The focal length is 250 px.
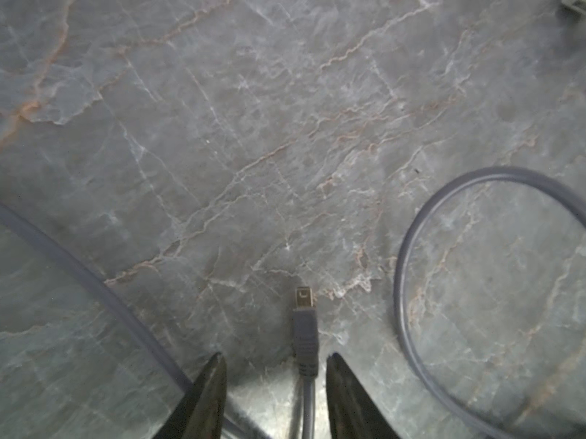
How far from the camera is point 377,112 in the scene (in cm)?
12.3

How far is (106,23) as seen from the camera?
0.092 meters

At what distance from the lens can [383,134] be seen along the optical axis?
0.123m

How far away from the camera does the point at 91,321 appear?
0.087 m

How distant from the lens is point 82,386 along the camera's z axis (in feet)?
0.279

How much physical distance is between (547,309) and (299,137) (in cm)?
16.6

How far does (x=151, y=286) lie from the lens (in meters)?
0.093

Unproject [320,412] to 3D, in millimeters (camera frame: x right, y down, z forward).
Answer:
(12, 81, 110)

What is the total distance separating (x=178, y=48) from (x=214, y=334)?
111 millimetres

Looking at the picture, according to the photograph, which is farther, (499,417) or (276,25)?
(499,417)

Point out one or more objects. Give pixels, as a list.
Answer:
- free grey cable plug [304,333]

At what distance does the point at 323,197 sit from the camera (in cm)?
11.4

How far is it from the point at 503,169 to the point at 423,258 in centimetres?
6.9

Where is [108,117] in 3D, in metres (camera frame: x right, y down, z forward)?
(-0.072, -0.037, 0.091)

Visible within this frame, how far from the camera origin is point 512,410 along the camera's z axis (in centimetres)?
13.8

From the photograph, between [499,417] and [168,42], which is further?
[499,417]

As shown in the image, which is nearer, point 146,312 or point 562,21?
point 146,312

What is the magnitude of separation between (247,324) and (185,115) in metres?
0.085
